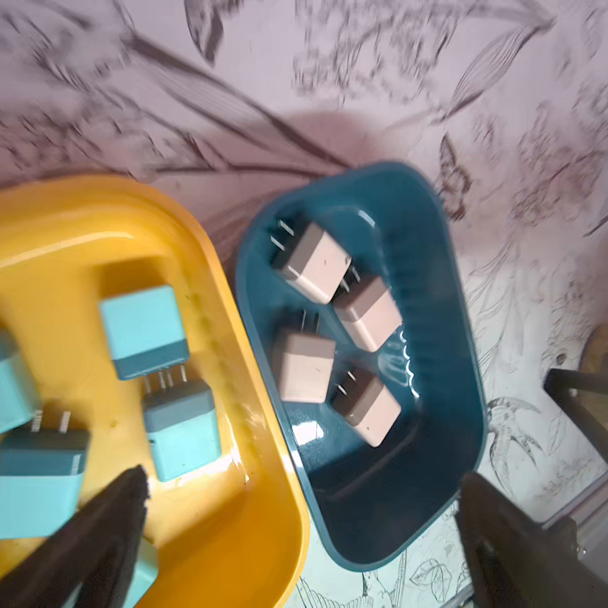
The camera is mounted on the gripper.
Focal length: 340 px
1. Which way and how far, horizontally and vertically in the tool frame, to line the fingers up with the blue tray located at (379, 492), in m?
Go 0.061 metres to the right and 0.178 metres down.
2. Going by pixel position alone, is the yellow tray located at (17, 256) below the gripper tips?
No.
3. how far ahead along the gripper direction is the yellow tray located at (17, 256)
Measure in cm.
Close to 11.2 centimetres.
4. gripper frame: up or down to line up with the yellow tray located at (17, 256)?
It's up.
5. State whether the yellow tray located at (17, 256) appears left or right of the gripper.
I'm going with left.
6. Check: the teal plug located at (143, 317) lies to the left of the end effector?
Yes
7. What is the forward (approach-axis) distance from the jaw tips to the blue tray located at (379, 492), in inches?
The blue tray located at (379, 492): 4.9 inches.
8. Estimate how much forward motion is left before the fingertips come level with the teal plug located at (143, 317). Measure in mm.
103 millimetres more.
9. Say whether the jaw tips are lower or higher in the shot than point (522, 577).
In the shot, the jaw tips appear higher than point (522, 577).
